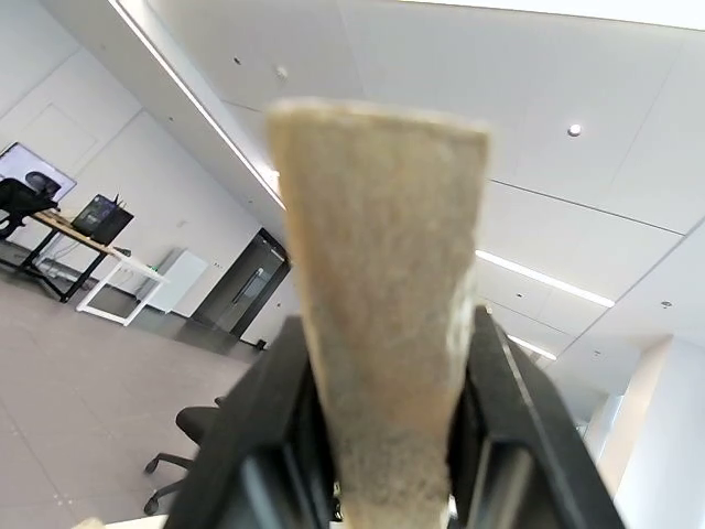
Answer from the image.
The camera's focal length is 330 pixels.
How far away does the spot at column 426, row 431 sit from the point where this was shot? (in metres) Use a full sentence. The distance between the lens and the spot at column 426, row 431 is 0.06 metres.
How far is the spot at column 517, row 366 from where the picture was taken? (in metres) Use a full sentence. Measured from the camera, the spot at column 517, row 366 is 0.06 metres away.
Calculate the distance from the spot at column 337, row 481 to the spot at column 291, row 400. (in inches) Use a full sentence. Measured point to point, the spot at column 337, row 481 and the spot at column 291, row 400 are 1 inch apart.
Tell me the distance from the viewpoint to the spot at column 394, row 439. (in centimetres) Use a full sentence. The camera is separated from the spot at column 394, row 439 by 6 centimetres.
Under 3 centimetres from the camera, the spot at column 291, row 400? No.
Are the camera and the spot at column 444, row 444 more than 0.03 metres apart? Yes.
